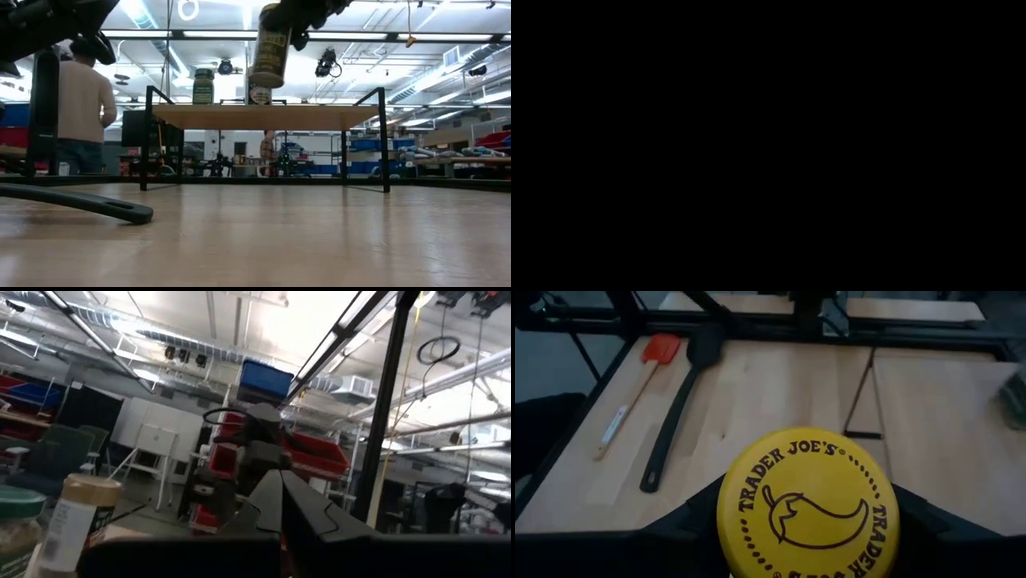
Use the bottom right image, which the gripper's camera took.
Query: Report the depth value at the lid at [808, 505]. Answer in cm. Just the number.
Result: 6.6
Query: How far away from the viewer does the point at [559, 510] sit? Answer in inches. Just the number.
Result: 13.4
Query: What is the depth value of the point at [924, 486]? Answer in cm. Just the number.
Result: 19.1
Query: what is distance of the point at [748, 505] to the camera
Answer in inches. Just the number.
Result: 2.6
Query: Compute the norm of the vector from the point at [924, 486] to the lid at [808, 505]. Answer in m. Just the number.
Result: 0.164
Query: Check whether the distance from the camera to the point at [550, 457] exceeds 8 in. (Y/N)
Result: Y
